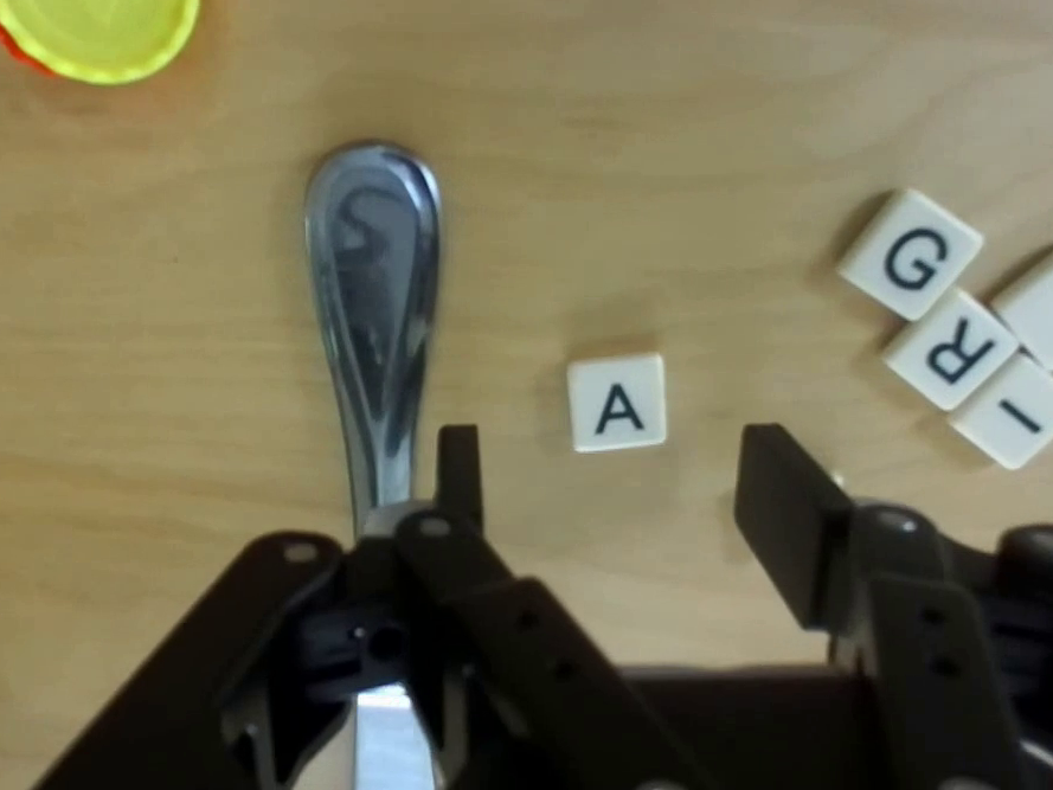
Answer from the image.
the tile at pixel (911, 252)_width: 2.0 centimeters
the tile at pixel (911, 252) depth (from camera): 15.7 centimeters
